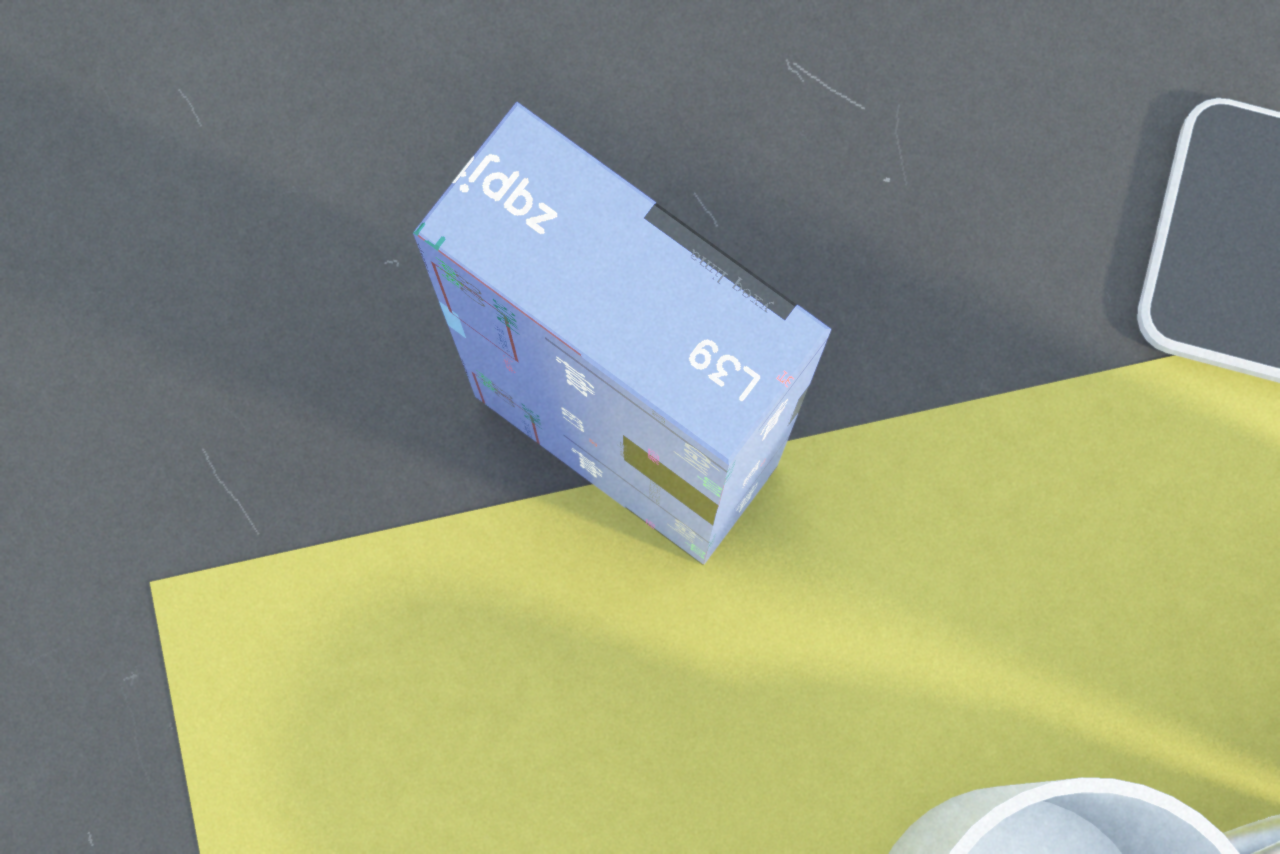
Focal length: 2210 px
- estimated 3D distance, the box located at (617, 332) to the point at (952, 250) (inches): 8.2
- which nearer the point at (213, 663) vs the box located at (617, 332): box located at (617, 332)
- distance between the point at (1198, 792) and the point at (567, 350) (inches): 10.0
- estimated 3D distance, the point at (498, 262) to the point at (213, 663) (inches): 8.2
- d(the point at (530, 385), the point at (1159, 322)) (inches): 7.6
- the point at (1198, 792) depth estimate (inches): 23.5
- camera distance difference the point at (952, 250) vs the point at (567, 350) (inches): 7.1
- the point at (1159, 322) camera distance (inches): 24.1
